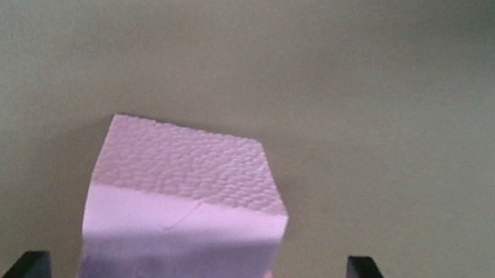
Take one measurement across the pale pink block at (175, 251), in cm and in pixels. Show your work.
True span ~ 5.5 cm
Edges: (82, 234), (267, 268)
Span in the image = sqrt((267 - 82)**2 + (268 - 234)**2) = 188 px
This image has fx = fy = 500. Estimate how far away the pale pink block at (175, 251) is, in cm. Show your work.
Depth = focal length * true span / span in the image = 500 * 5.5 / 188 = 14.6 cm
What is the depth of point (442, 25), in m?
0.193
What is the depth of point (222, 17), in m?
0.185
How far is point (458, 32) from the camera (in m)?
0.195
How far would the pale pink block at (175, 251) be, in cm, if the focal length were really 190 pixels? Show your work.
Depth = focal length * true span / span in the image = 190 * 5.5 / 188 = 5.6 cm
